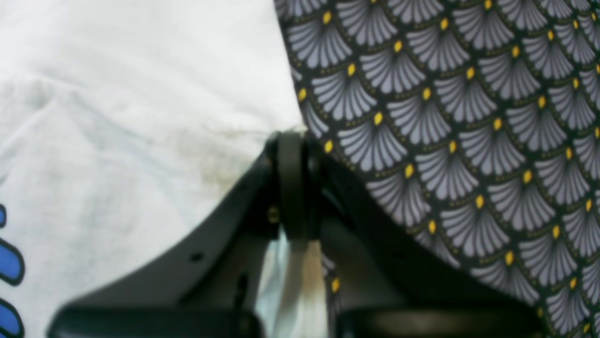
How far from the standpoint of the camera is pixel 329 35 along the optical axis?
0.424 ft

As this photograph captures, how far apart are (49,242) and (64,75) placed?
0.079 metres

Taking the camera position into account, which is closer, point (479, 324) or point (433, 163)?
point (479, 324)

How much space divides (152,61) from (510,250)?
0.197 m

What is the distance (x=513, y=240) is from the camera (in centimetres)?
12.3

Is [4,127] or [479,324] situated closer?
[479,324]

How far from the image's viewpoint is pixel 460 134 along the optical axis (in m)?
0.128

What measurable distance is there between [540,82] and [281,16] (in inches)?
5.45

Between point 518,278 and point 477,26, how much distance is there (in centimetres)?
12.8

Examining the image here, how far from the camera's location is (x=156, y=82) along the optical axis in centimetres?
12.4

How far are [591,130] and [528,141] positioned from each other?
0.121 feet

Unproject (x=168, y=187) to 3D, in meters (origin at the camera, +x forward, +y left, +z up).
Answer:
(0.119, 0.062, -0.008)

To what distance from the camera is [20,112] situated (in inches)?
4.72

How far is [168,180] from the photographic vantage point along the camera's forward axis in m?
0.119

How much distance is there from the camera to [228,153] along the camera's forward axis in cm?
12.2

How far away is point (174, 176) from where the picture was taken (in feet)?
0.392

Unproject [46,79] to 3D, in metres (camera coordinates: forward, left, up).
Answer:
(0.122, 0.123, 0.044)

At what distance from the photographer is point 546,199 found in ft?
0.413

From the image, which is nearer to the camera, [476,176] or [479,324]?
[479,324]

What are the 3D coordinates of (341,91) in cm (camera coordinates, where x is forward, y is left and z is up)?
(12.7, -2.0, 3.8)

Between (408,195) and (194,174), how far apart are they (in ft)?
0.333
